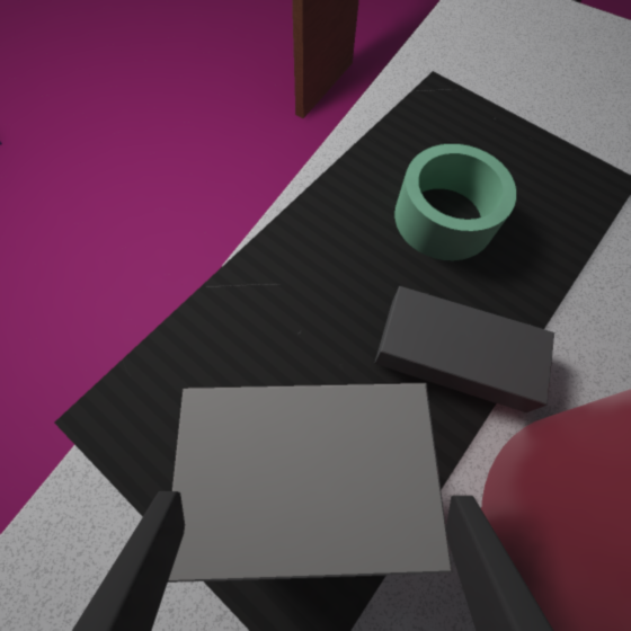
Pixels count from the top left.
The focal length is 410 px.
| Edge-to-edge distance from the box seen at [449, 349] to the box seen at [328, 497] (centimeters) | 6 |
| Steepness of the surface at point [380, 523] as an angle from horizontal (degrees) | 0 |
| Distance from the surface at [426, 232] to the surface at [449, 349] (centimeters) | 11 |
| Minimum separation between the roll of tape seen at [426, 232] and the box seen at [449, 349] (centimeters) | 6 |
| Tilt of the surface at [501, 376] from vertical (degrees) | 90 |
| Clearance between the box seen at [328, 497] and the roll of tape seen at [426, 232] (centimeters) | 18 |
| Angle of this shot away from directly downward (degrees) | 24 |
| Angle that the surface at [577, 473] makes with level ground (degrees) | 90 |
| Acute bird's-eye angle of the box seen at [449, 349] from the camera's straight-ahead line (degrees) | 74 |
